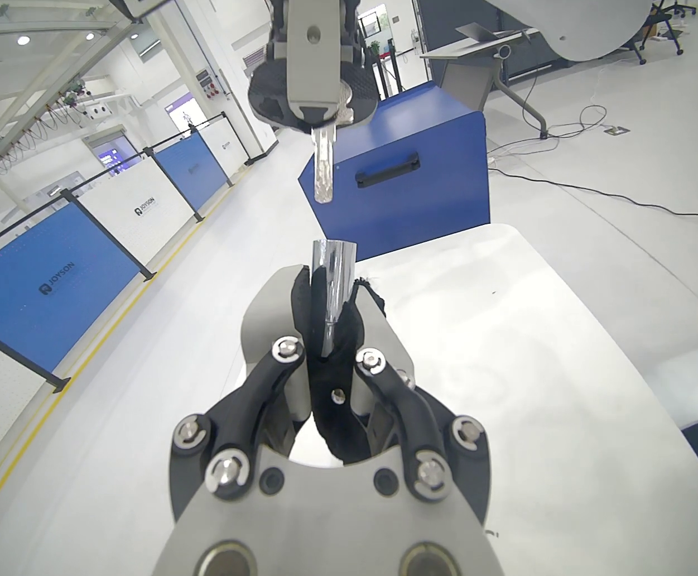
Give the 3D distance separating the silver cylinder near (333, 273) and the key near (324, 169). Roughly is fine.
~0.05 m
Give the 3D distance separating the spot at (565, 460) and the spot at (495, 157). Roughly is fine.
~2.41 m
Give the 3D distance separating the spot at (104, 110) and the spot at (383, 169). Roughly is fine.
~6.56 m
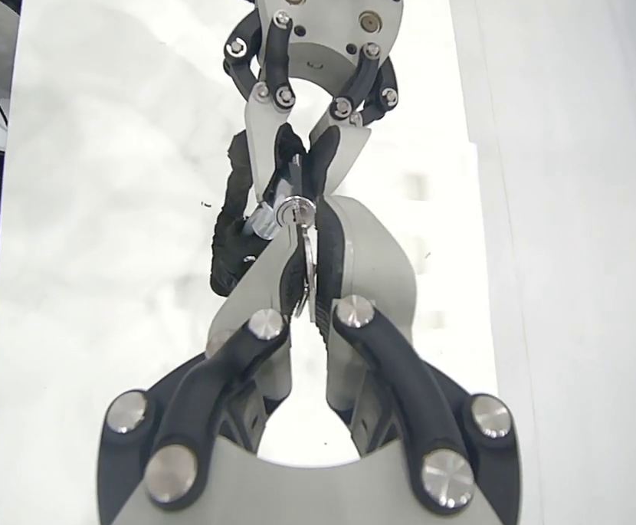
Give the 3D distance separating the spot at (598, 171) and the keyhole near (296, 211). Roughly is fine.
~1.81 m
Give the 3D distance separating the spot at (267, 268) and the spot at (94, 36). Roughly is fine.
~0.47 m
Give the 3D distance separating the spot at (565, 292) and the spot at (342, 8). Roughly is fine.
~1.52 m
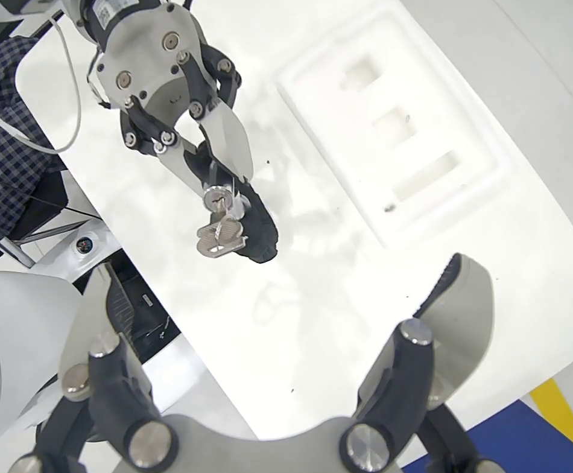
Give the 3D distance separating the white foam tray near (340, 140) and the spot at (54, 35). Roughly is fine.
~0.56 m
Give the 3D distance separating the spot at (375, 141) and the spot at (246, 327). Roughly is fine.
~0.36 m
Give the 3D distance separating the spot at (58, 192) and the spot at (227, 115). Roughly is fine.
~0.73 m
